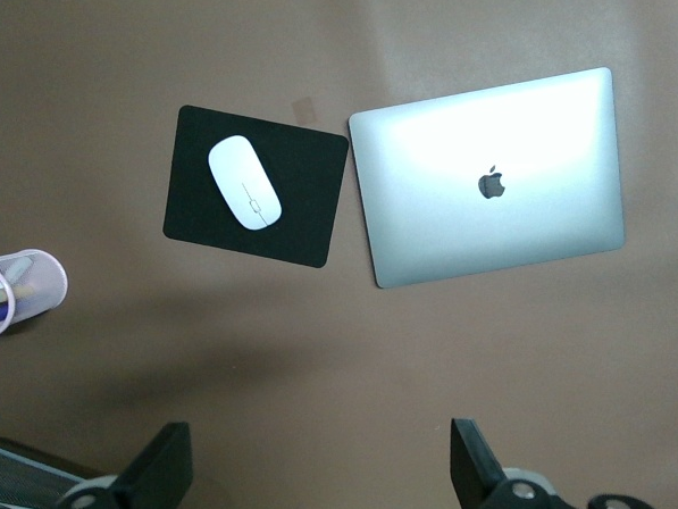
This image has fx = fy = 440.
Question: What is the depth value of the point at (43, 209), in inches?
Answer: roughly 22.0in

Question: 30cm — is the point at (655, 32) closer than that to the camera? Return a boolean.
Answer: false

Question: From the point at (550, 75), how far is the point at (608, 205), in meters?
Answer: roughly 0.166m

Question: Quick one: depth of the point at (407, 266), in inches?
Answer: roughly 21.1in

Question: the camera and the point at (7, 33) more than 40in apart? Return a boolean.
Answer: false

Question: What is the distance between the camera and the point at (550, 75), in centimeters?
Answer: roughly 50.1cm

